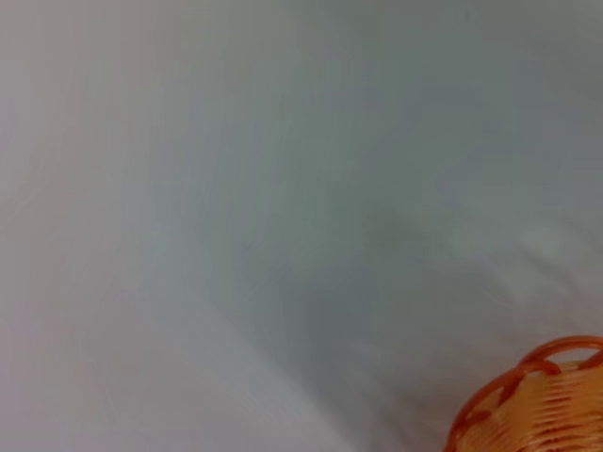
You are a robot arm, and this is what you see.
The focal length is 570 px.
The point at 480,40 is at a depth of 264 mm.
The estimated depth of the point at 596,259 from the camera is 238 mm.
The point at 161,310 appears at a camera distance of 241 mm.
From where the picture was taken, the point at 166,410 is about 231 mm away.
